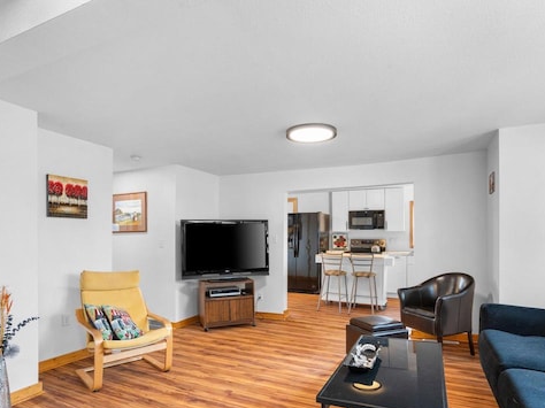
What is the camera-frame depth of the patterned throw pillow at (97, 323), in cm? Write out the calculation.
Edge pixels: (91, 304), (107, 340)
Real size across the line of sight ≈ 35.4 cm
Size in the image = √((107 - 91)² + (340 - 304)²) = 39 px
Focal length ≈ 340 px
Depth = focal length × real size / size in the image = 340 × 35.4 / 39 = 308.6 cm
